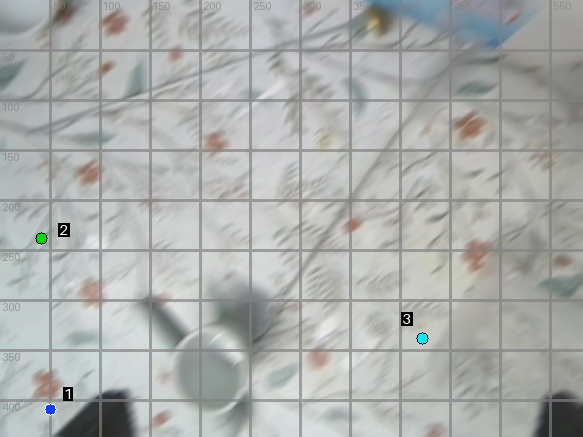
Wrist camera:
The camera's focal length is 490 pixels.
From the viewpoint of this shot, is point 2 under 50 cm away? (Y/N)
Y
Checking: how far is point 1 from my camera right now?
about 35.5 cm
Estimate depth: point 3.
about 30.8 cm
